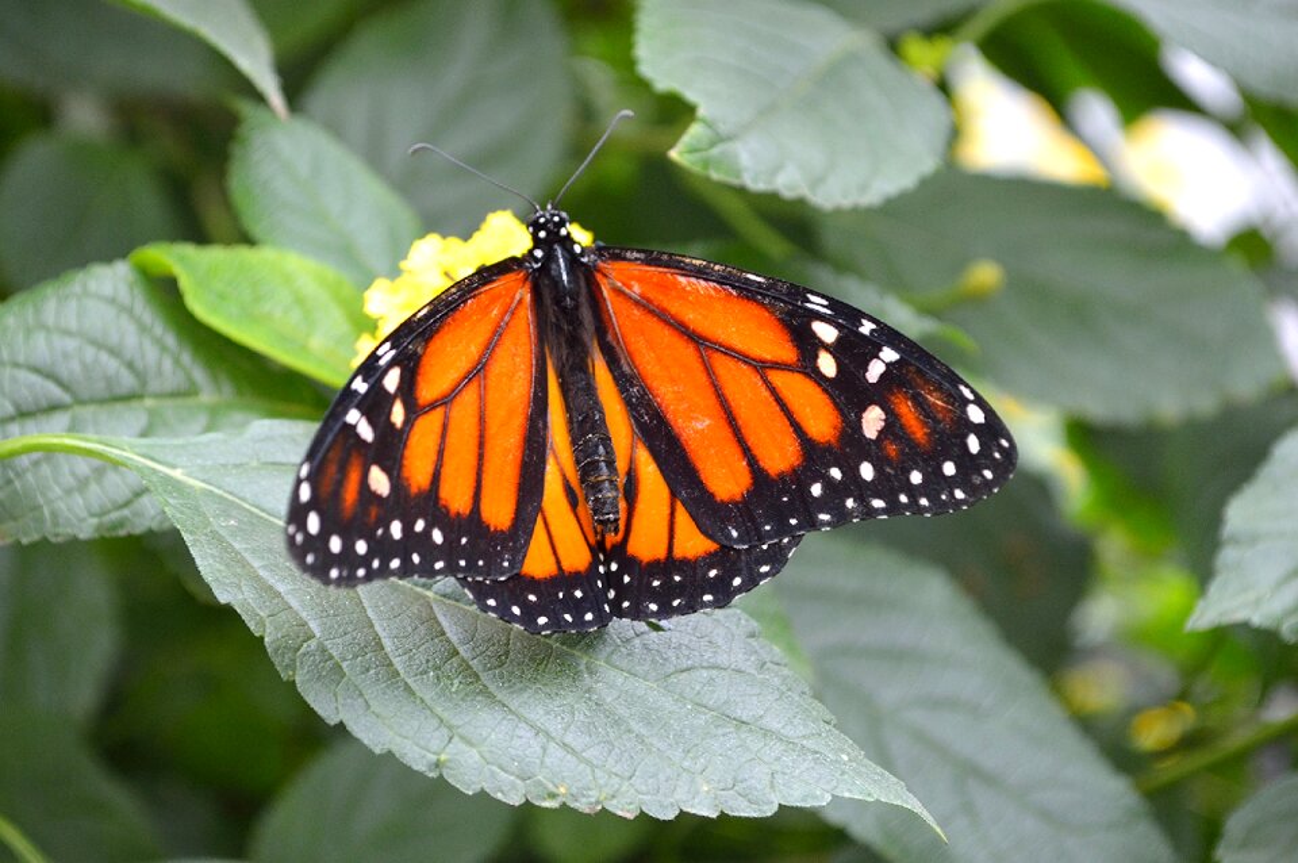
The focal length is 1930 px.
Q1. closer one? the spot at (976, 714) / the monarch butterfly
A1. The monarch butterfly

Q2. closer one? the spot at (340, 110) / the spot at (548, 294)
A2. The spot at (548, 294)

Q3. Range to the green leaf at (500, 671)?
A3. 21.8 cm

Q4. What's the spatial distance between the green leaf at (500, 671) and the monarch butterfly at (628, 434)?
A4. 3.4 cm

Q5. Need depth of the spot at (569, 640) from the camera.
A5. 22.1 cm

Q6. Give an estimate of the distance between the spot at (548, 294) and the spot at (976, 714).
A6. 9.2 cm

